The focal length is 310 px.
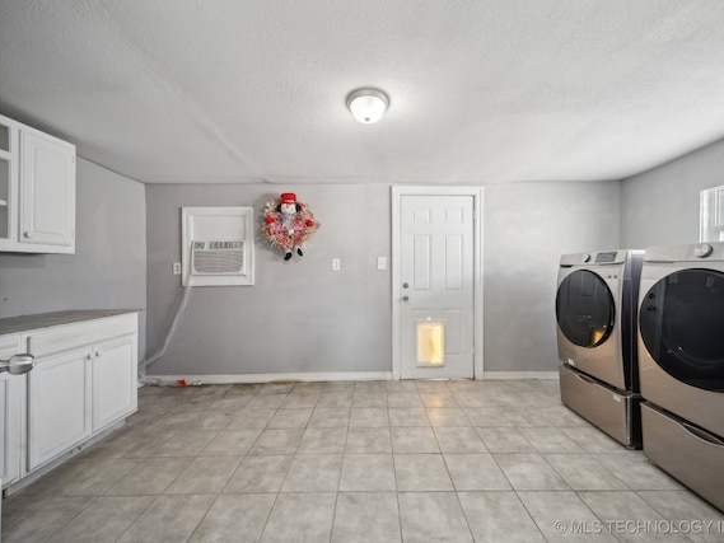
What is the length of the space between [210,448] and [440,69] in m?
2.55

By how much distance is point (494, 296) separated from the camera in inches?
124

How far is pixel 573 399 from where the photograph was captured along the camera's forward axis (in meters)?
2.32

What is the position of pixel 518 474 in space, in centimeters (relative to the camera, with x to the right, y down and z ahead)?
(87, 113, 167)

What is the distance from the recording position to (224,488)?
5.48 ft

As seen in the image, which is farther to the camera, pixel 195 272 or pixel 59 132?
pixel 195 272

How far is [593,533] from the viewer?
130 cm

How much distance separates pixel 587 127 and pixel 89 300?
3927 millimetres

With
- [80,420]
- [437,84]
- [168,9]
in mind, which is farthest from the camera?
[80,420]

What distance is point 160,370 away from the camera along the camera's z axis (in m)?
3.22

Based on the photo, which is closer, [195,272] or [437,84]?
[437,84]

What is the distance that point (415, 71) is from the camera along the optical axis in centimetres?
144

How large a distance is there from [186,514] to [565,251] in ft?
11.8

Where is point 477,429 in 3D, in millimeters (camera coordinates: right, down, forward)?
(833, 1124, 2165)

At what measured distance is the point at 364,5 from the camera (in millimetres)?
1112

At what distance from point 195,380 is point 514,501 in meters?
2.95

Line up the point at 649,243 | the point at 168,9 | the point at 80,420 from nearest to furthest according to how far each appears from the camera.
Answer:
the point at 168,9 → the point at 80,420 → the point at 649,243

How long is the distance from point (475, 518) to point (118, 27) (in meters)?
2.57

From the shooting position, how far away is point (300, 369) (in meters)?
3.20

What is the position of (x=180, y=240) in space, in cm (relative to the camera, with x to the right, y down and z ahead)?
(-183, -31, 325)

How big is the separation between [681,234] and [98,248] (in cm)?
483

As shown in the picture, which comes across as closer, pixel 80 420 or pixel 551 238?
pixel 80 420

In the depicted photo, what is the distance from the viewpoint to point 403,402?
2.64 metres
